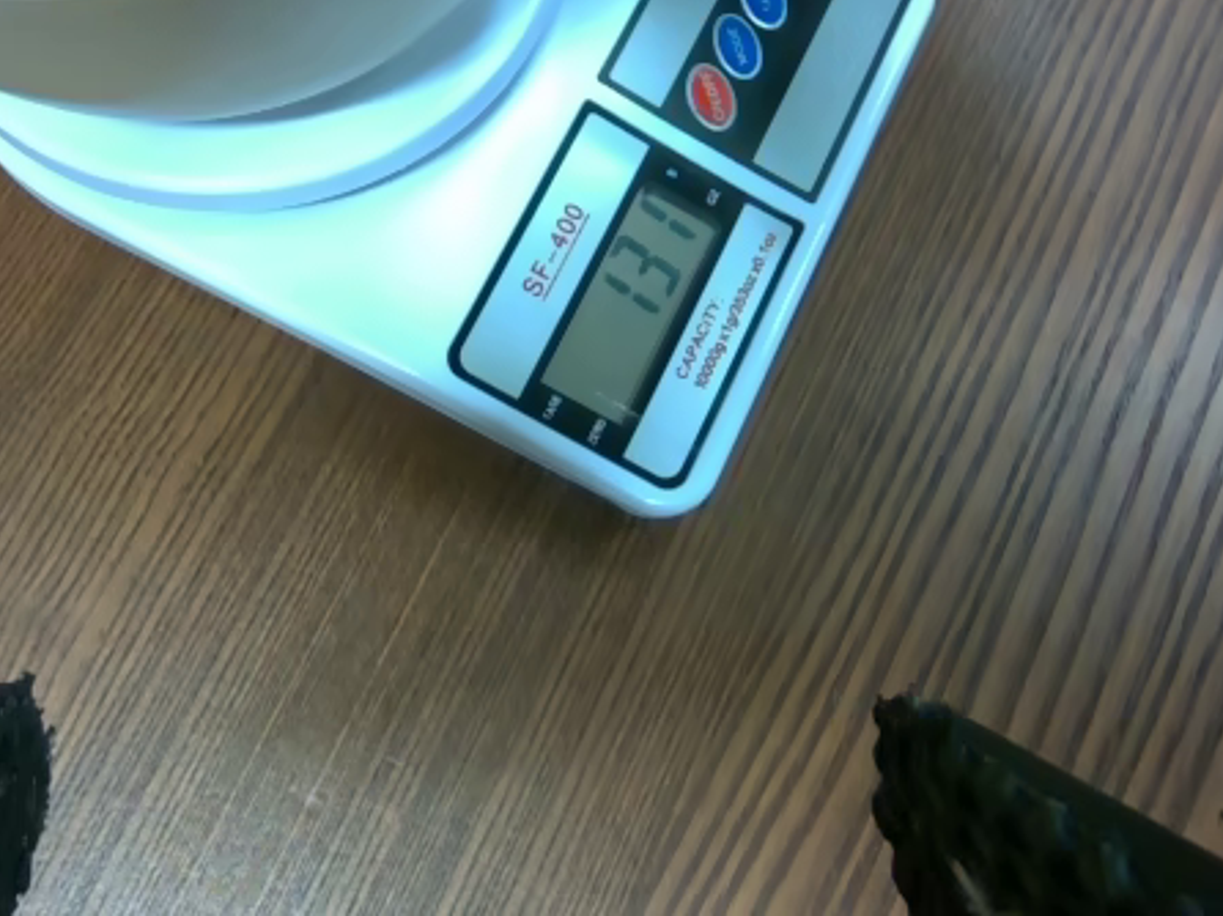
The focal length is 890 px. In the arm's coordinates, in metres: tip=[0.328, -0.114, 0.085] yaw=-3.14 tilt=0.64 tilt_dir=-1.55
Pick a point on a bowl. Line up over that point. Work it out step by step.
Bowl: at (237, 53)
Where the gripper would land: (479, 664)
Error right in the picture ≈ -0.034 m
Error up in the picture ≈ 0.089 m
Picture right, in the arm's axes = (cos(yaw), sin(yaw)) = (cos(-3.14), sin(-3.14)) = (-1.000, -0.002)
Picture up, in the arm's axes = (-sin(yaw), cos(yaw)) = (0.002, -1.000)
Move = error right × picture right + error up × picture up = -0.034 × (-1.000, -0.002) + 0.089 × (0.002, -1.000) = (0.034, -0.089) m
New position = tip + move = (0.328, -0.114) + (0.034, -0.089) = (0.362, -0.203) m
Distance to move = √(0.034² + (-0.089)²) = 0.095 m
Lined up to begin with (within 0.02 m)? 0.095 ≥ 0.02, so no
